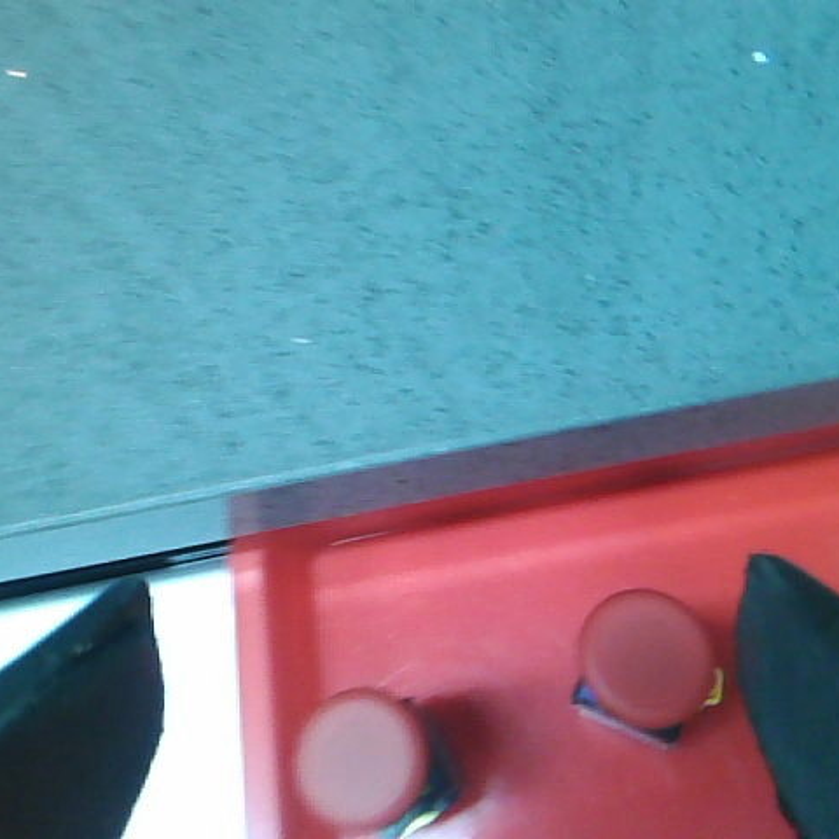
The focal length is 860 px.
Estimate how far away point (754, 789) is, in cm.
28.8
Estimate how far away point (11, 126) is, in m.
0.335
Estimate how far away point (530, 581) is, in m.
0.327
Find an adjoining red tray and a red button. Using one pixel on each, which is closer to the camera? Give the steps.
Adjoining red tray: at (450, 603), depth ≈ 32.8 cm
Red button: at (647, 663), depth ≈ 23.6 cm
Compare the depths: 23.6 < 32.8
Closer to the camera: red button
